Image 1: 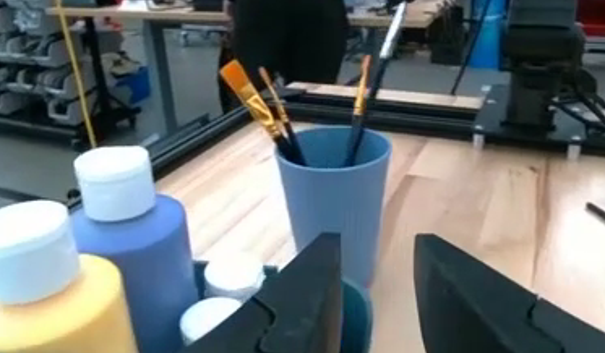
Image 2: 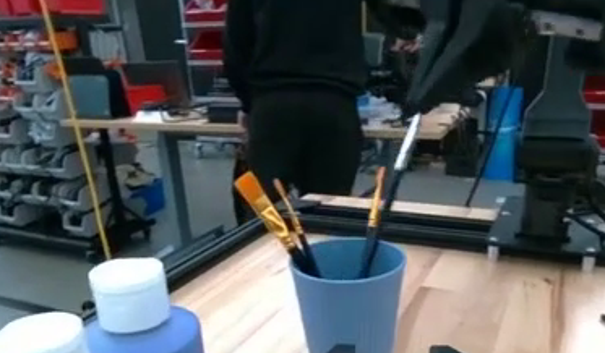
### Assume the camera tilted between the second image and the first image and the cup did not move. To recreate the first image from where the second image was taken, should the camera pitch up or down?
Down

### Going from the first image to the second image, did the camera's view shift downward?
No

